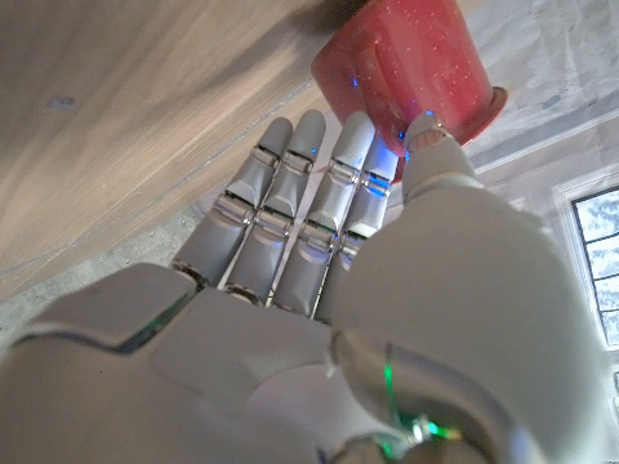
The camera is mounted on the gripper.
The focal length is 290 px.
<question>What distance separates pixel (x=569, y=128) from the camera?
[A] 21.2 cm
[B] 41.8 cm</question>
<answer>[B] 41.8 cm</answer>
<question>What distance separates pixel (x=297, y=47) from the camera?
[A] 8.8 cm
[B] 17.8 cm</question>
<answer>[B] 17.8 cm</answer>
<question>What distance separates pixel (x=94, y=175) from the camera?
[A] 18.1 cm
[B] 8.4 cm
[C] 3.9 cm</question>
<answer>[A] 18.1 cm</answer>
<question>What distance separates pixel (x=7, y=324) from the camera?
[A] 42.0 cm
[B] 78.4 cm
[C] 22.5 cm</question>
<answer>[A] 42.0 cm</answer>
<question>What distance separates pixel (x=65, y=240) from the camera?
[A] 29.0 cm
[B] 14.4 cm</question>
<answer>[A] 29.0 cm</answer>
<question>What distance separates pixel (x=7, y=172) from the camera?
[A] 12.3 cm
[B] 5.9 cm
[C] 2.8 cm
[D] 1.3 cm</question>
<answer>[A] 12.3 cm</answer>
